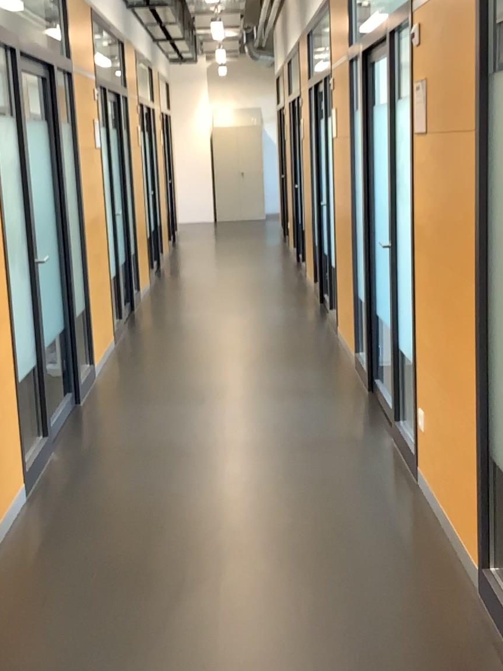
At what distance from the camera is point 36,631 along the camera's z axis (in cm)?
315

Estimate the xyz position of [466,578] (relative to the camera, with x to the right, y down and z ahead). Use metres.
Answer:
(0.77, 0.86, 3.40)

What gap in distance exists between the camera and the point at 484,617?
3.12m

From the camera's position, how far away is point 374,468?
4.58 meters

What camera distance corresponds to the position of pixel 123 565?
3.60 m

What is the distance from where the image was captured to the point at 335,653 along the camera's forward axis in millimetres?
2946

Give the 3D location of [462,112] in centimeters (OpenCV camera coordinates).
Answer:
(71, -75, 315)

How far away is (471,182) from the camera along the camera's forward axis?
3207 mm

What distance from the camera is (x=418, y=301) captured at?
364 centimetres

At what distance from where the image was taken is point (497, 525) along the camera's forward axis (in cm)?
335

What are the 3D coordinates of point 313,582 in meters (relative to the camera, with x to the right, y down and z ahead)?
(0.22, 0.88, 3.41)

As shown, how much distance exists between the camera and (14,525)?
400 centimetres
